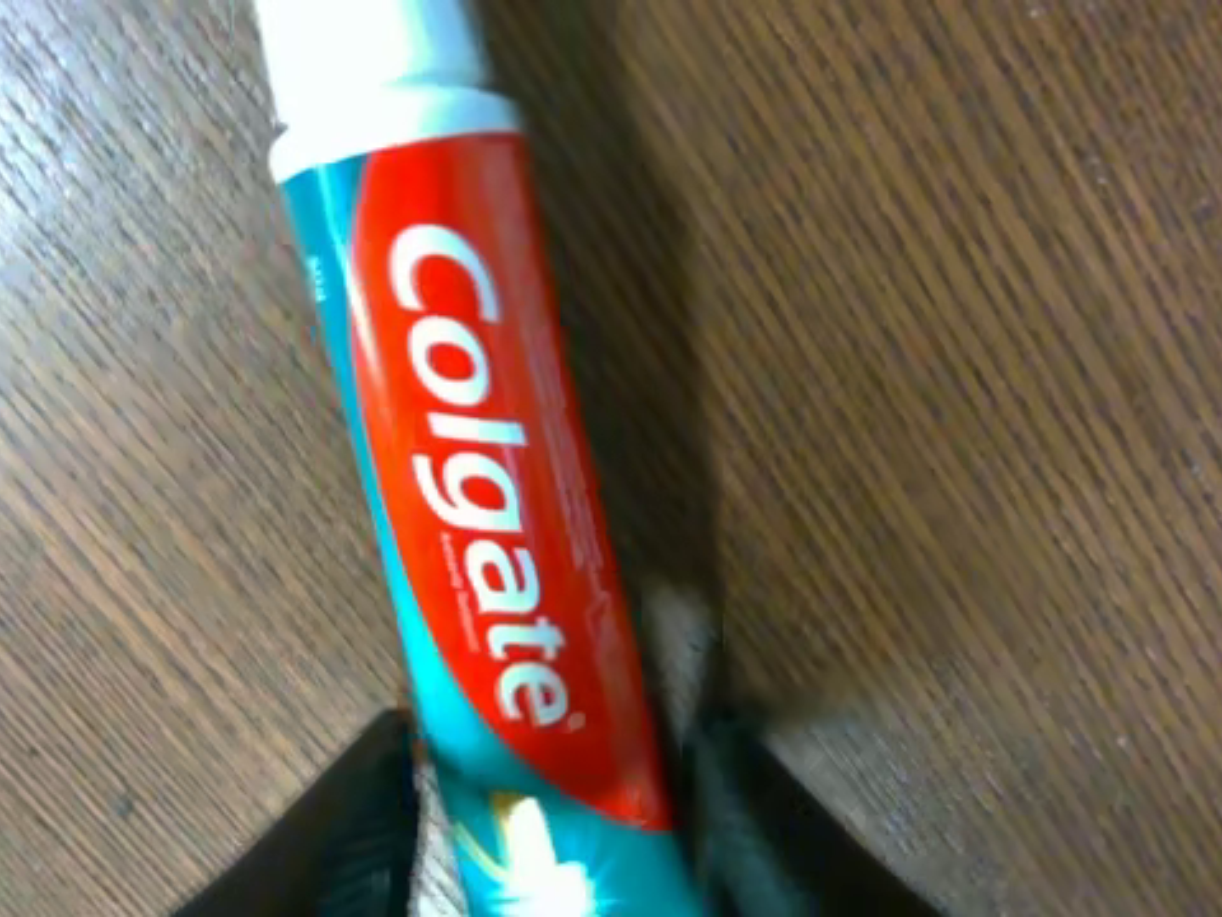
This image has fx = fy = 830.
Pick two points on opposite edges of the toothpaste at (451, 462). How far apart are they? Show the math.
True span ≈ 2.1 cm
Edges: (366, 483), (579, 433)
Apparent span = √((579 - 366)² + (483 - 433)²) = 219 px
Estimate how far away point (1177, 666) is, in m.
0.093
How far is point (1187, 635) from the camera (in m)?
0.092
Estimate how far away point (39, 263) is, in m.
0.093
